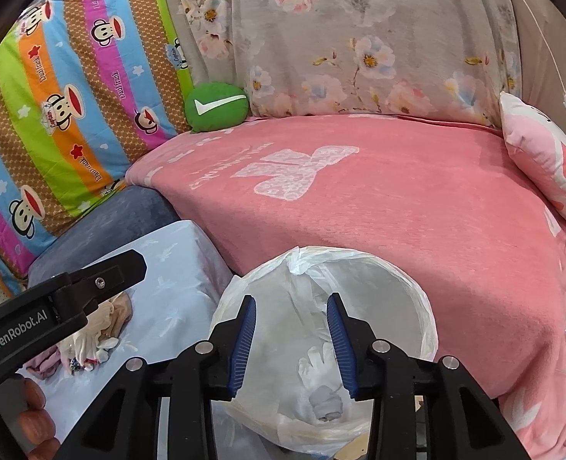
1. What's the distance to pixel (324, 415) from the camera position (cm)?
30.4 centimetres
2. If I'm looking through this camera, how far away is pixel (157, 122) (cm)?
100.2 centimetres
3. the depth at pixel (223, 75) (cm)?
108.5 centimetres
4. Estimate the distance between the camera and pixel (198, 310). Measure in cm.
30.1 centimetres
5. dist pixel (343, 339) to pixel (407, 194) (cm)?
33.3 centimetres
6. Compare pixel (407, 194) with pixel (343, 339): which one is closer to the camera?
pixel (343, 339)
7. Guess how far pixel (370, 220) is from the lens. Measure in cm.
31.7 centimetres
